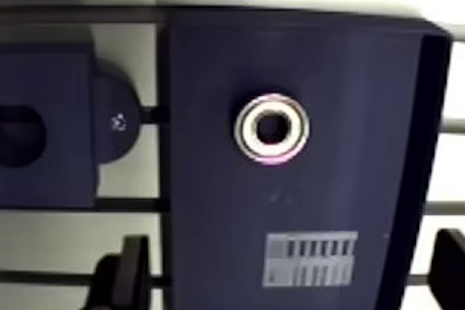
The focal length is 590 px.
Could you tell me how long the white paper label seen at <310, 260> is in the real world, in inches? 2.0 inches
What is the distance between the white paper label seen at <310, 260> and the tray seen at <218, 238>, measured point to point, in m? 0.053 meters
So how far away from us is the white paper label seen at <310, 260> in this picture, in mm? 315 millimeters
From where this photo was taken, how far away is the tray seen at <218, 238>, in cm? 30.8 centimeters
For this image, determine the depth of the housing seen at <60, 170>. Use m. 0.268 meters
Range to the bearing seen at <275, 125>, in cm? 27.7 centimeters
